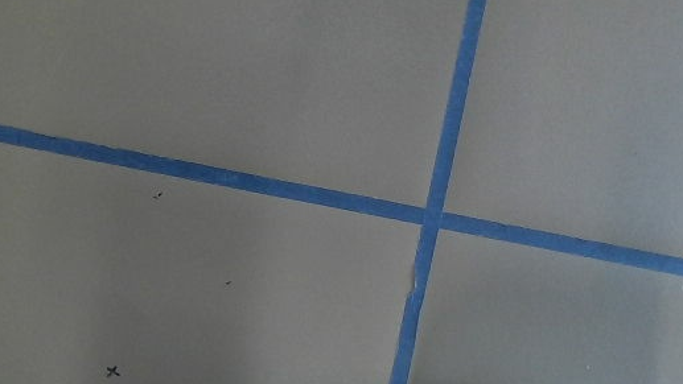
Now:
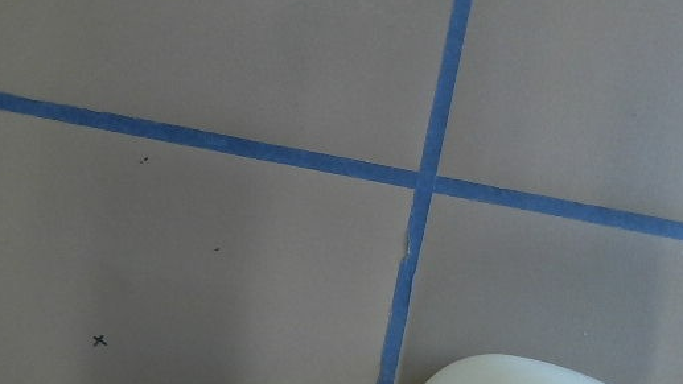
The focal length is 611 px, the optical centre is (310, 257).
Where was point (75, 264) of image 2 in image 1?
[90, 296]
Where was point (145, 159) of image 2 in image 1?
[159, 194]
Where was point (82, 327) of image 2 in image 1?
[95, 358]
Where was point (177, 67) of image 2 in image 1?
[191, 106]
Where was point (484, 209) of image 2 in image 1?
[489, 244]
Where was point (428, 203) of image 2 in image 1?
[435, 239]
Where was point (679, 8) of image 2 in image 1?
[679, 51]
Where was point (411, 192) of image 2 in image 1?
[418, 227]
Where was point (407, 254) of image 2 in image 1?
[414, 287]
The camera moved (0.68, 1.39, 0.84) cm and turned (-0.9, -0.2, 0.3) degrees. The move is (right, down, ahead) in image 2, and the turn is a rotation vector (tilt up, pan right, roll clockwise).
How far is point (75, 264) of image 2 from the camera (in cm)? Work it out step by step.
In image 1: (90, 296)
Lens distortion: small
With the camera's turn undone = (90, 296) rotated by (0.9, 0.2, -0.3) degrees = (93, 287)
Parallax in y = 287 − 264 = 23 px
Pixels from centre = 287 − 257 = 30 px
Depth = (focal length × move down − pixels from centre × move ahead) / parallax = (611 × 1.39 − 30 × 0.84) / 23 = (849.29 − 25.2) / 23 = 824.09 / 23 = 35.8 cm
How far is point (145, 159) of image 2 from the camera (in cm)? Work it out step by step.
In image 1: (159, 194)
Lens distortion: small
With the camera's turn undone = (159, 194) rotated by (0.9, 0.2, -0.3) degrees = (161, 185)
Parallax in y = 185 − 159 = 26 px
Pixels from centre = 185 − 257 = -72 px
Depth = (focal length × move down − pixels from centre × move ahead) / parallax = (611 × 1.39 − (-72) × 0.84) / 26 = (849.29 − (-60.48)) / 26 = 909.77 / 26 = 35.0 cm
